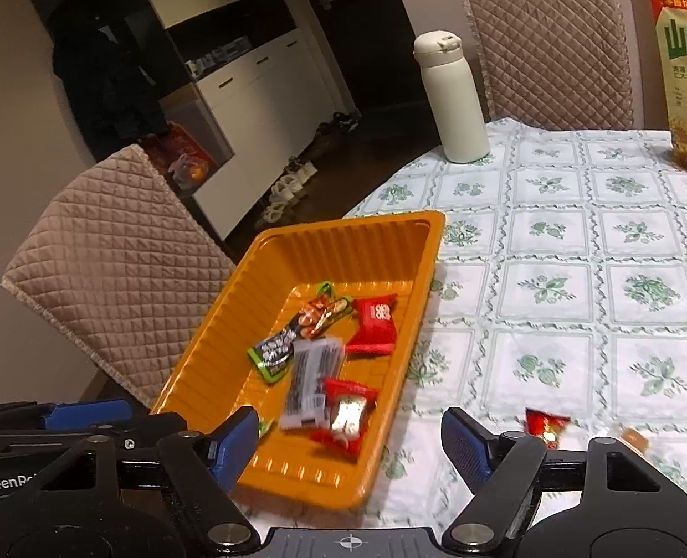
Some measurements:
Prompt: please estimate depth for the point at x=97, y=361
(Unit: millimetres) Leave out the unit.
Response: 710

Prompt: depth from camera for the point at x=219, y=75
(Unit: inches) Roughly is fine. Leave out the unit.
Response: 81

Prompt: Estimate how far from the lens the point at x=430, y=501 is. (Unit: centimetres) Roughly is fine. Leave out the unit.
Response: 24

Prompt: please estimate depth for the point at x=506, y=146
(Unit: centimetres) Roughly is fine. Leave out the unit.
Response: 55

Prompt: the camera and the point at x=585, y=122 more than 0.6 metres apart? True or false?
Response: True.

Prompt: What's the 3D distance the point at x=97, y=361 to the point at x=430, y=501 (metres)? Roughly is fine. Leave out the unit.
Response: 0.72

